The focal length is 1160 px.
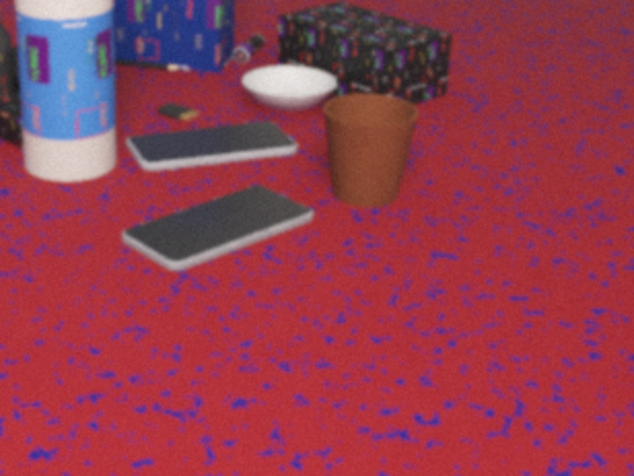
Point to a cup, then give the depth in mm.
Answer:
[367, 149], 1004 mm

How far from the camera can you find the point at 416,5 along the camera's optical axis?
1637mm

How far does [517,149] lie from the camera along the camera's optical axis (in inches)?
46.28

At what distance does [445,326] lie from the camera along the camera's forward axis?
866 mm

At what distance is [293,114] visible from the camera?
123.6 centimetres

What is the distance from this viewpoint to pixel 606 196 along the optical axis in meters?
1.084

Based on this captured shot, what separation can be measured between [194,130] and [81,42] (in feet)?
0.625

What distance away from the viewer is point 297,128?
3.935 ft

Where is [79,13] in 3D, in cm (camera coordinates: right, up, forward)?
(-20.6, 19.6, 99.0)

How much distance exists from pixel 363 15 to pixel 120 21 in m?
0.282

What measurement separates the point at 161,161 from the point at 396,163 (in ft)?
0.728

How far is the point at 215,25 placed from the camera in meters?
1.321

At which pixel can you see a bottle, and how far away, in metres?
(64, 17), 0.987 metres

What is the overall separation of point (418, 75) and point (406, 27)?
0.208ft

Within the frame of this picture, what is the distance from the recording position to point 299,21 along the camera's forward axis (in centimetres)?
130.1

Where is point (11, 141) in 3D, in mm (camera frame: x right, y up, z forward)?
(-302, 96, 1125)
